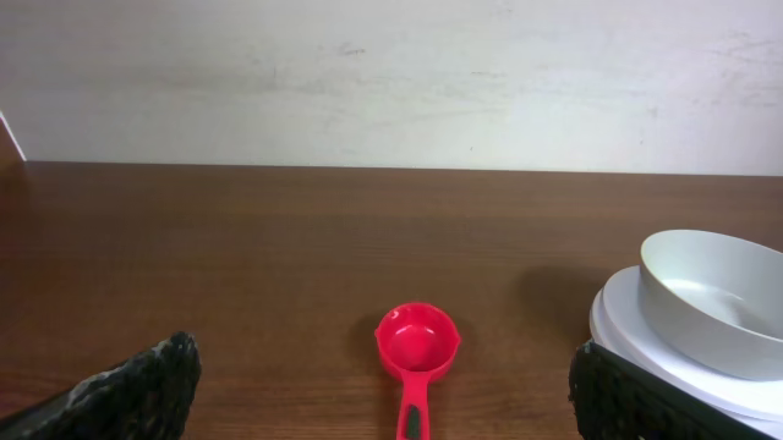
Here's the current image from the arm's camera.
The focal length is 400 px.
The gripper needs to line up with the orange-red scoop seen at (416, 348); what side-to-side move does that take? Measure in inches.
Answer:
My estimate is 0.7 in right.
Moving forward 3 in along where it's aimed, does the hand stay short of the orange-red scoop seen at (416, 348)? Answer yes or no.
Answer:
Yes.
